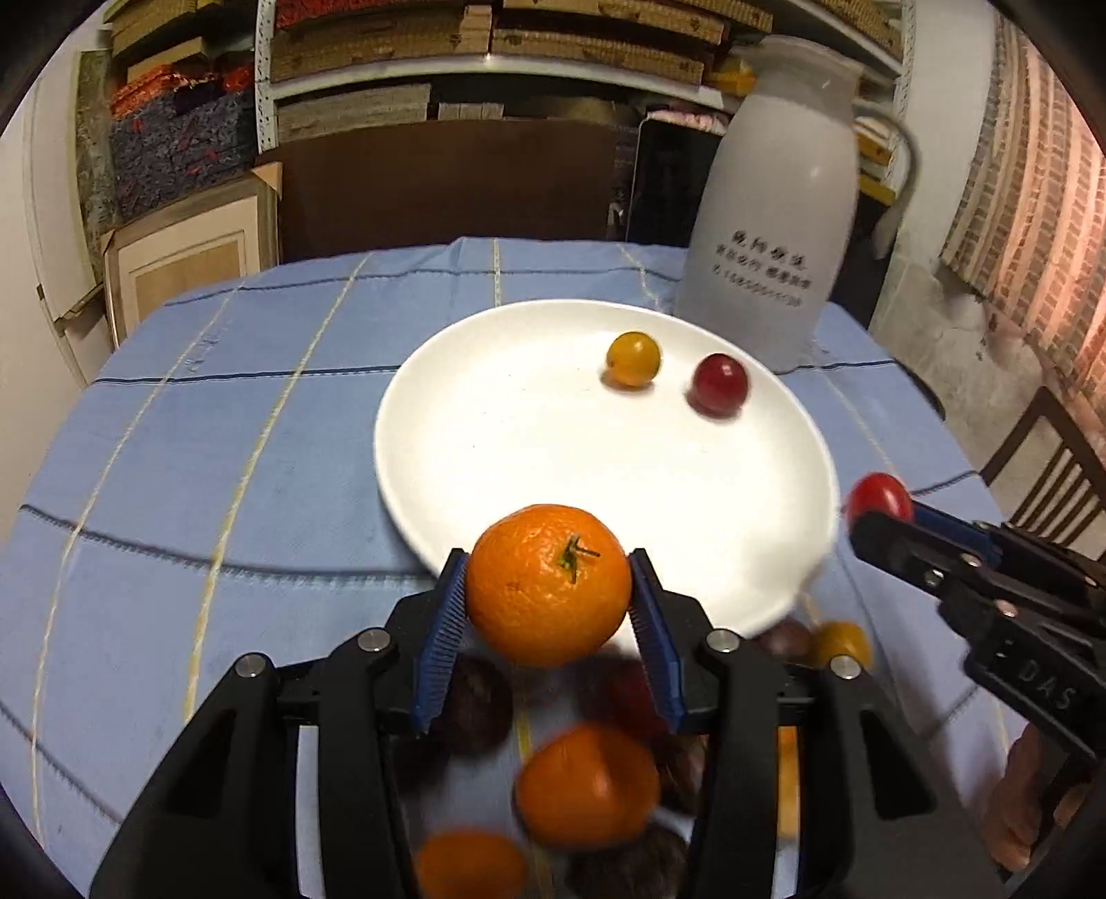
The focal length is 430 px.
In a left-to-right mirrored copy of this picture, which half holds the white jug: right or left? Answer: left
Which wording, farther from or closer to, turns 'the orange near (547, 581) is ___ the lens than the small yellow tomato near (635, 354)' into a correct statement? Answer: closer to
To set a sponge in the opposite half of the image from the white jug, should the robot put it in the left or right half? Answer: left
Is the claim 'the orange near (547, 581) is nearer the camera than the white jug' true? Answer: yes
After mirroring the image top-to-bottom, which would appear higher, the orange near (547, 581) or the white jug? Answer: the orange
